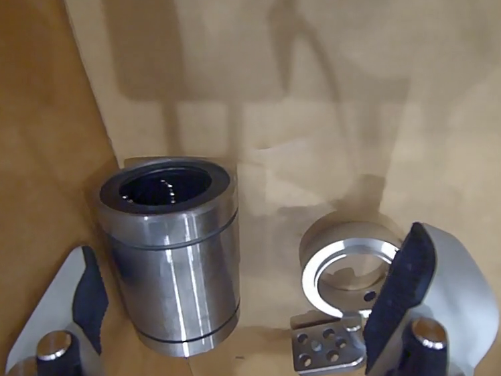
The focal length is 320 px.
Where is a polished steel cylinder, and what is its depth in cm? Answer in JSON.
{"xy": [168, 216], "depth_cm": 9.6}
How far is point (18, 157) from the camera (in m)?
0.092
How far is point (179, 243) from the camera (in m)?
0.101
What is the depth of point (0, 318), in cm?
8.5
